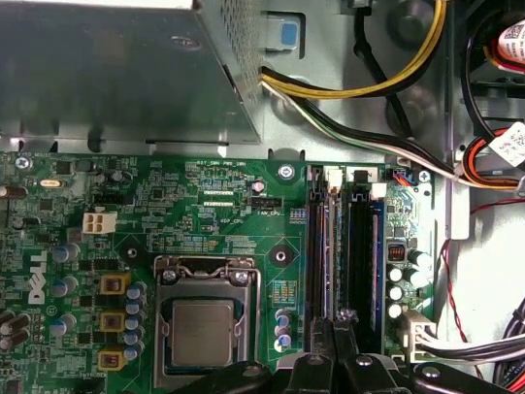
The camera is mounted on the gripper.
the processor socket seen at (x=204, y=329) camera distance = 18.9 cm
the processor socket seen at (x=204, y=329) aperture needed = 3.1 cm
